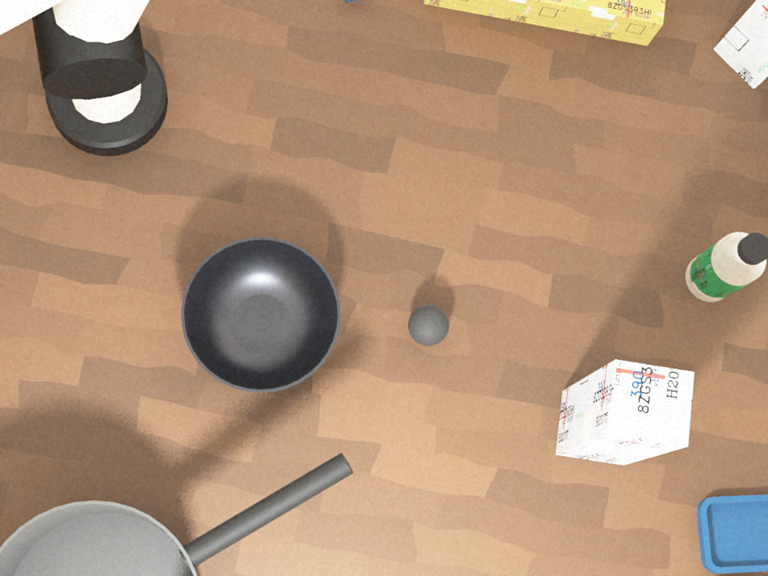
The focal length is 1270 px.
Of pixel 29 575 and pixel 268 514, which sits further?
pixel 29 575

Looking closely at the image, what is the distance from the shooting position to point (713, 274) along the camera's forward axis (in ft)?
4.29

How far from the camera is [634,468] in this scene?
1330 mm

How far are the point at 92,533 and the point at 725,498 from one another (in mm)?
645

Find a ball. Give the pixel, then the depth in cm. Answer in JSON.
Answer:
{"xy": [428, 325], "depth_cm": 129.8}

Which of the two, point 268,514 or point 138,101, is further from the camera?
point 138,101

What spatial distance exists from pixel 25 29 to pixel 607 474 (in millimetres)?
779

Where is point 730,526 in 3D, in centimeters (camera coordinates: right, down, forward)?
(36.1, 24.8, 132.4)

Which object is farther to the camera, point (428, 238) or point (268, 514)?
point (428, 238)

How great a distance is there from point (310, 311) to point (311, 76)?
0.27 m

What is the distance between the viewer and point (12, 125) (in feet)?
4.41

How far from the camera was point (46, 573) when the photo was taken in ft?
4.08

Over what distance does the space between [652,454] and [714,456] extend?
0.15 metres

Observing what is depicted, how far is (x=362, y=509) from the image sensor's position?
50.91 inches

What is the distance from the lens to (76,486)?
127.0 centimetres

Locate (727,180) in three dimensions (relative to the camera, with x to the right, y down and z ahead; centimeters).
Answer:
(38.1, -11.9, 141.2)

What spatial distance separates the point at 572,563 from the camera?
4.273 ft

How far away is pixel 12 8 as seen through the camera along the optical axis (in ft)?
3.39

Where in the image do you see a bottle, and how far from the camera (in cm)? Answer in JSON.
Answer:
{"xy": [727, 266], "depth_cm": 128.1}
